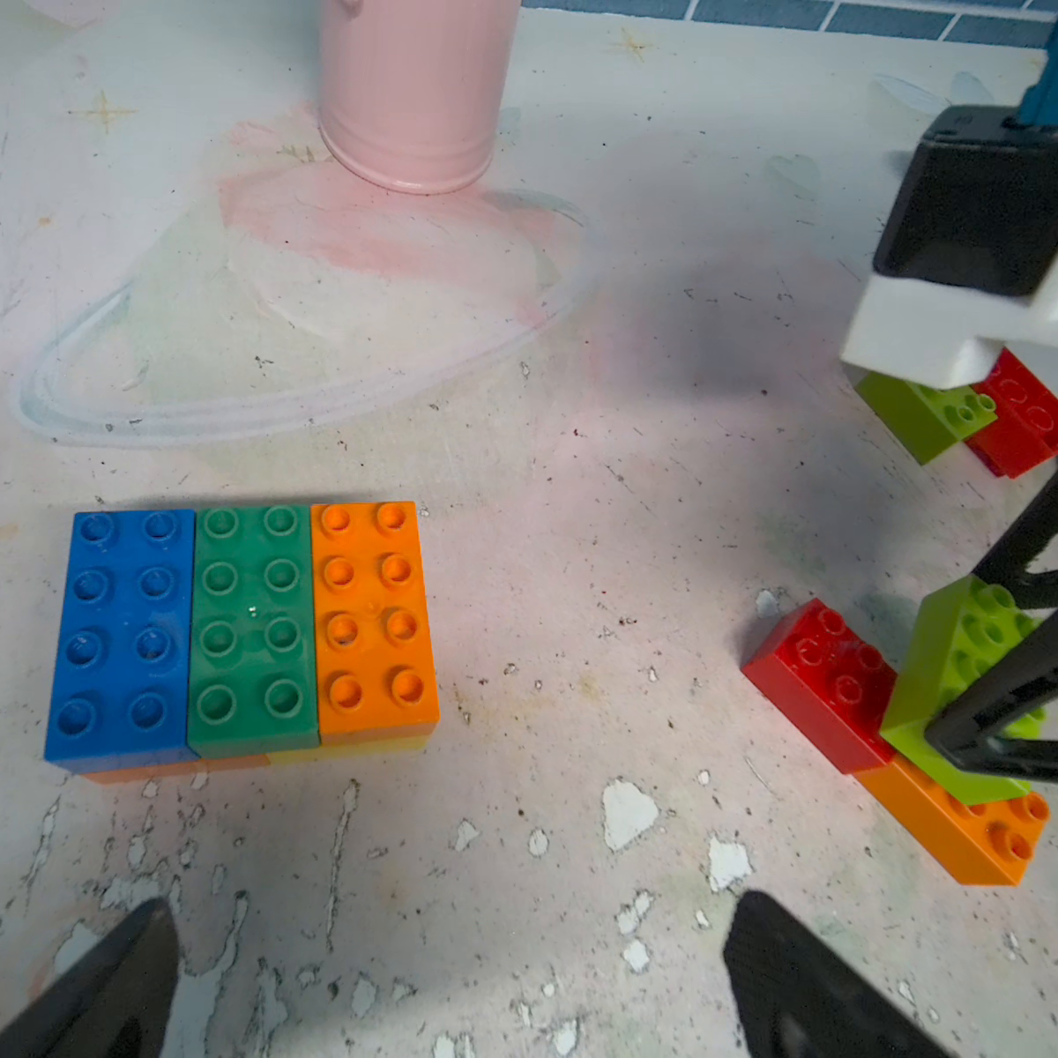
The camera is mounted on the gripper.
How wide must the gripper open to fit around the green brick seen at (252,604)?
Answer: 3.0 centimeters
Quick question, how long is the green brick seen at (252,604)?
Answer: 6.5 centimeters
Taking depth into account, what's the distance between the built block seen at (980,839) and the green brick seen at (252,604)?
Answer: 23.5 centimeters
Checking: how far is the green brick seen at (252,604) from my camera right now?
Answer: 16.3 centimeters
